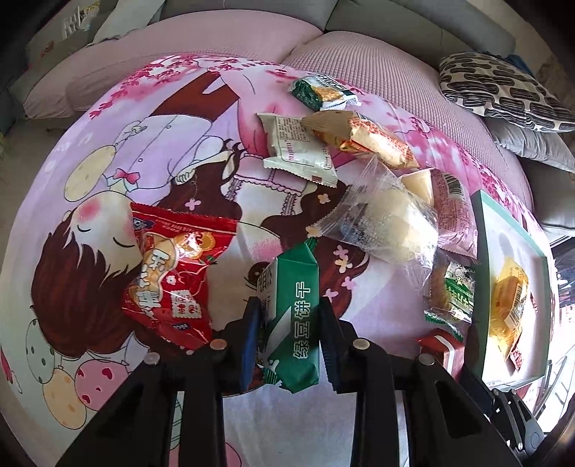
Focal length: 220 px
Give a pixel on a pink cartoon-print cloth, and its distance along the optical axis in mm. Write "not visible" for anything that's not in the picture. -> 179,151, 161 millimeters
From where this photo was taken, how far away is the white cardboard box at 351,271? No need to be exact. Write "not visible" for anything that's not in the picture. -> not visible
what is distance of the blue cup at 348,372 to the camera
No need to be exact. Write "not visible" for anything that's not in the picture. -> not visible
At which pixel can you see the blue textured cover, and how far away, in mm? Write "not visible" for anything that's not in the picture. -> not visible
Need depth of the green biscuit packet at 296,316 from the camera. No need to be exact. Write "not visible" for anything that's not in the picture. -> approx. 104 millimeters
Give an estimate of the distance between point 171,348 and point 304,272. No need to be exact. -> approx. 102 millimeters
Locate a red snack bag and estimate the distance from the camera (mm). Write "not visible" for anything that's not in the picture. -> 172,276, 105 millimeters
